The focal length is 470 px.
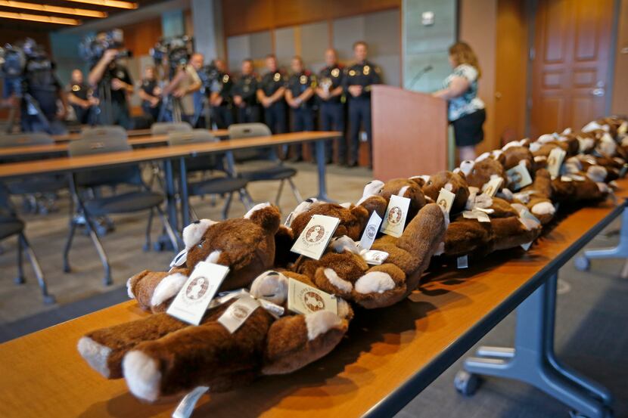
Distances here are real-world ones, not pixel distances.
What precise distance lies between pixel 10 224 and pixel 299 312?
248 cm

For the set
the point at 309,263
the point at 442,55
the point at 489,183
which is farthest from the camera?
the point at 442,55

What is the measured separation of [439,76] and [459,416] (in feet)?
17.8

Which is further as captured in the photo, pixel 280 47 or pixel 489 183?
pixel 280 47

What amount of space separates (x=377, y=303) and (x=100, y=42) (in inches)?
225

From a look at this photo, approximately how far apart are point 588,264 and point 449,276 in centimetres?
222

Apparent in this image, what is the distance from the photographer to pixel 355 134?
726cm

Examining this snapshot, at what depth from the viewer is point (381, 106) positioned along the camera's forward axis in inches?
184

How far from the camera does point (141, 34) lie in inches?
488

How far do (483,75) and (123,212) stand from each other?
4.78 metres

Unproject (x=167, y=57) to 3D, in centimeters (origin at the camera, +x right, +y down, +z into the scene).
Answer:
(-199, -206, 642)

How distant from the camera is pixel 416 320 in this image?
0.81 metres

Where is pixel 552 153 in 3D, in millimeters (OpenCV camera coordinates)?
(793, -184, 1569)

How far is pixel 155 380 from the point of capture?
1.64ft

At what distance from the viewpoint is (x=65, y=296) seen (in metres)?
2.68

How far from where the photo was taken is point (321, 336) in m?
0.63

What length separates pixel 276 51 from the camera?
870 cm

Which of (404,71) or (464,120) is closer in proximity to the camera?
(464,120)

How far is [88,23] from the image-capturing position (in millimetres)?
13531

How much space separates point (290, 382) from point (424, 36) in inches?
252

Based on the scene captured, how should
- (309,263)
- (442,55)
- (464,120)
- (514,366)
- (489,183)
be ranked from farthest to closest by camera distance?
(442,55) > (464,120) > (514,366) > (489,183) > (309,263)

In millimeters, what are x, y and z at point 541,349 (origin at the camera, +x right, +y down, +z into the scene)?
(762, 472, 1582)

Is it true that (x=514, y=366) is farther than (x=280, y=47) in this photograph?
No
